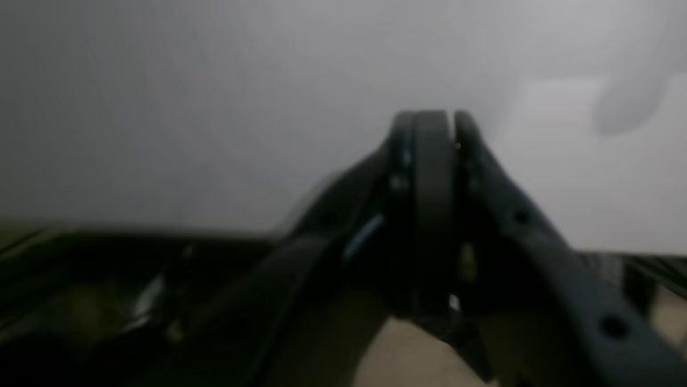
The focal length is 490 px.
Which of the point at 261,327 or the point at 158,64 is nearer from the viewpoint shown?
the point at 261,327

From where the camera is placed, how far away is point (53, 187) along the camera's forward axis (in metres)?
0.181

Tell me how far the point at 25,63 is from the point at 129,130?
0.041 m

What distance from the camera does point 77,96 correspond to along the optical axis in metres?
0.178

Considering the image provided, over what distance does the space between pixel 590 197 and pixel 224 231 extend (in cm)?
12.4

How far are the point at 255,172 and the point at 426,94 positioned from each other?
2.48 inches

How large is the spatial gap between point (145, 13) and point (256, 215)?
0.252 ft

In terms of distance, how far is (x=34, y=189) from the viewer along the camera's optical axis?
0.181 m

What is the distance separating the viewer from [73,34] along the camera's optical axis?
6.96 inches

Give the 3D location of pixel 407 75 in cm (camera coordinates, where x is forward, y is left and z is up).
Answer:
(15.9, -2.2, 4.0)

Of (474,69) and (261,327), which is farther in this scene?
(474,69)

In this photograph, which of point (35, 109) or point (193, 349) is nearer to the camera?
point (193, 349)

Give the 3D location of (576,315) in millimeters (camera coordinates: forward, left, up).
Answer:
(60, -30, -16)

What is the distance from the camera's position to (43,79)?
17.9cm

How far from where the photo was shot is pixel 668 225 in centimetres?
15.1

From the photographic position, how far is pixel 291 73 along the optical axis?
16.6 cm

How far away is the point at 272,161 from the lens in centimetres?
16.9

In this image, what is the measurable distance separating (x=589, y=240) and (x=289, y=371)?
0.127 m

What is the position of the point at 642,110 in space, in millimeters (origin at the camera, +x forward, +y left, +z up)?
(149, -101, 28)

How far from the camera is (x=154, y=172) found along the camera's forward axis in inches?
6.92

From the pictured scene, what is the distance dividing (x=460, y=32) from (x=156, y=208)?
0.117 meters
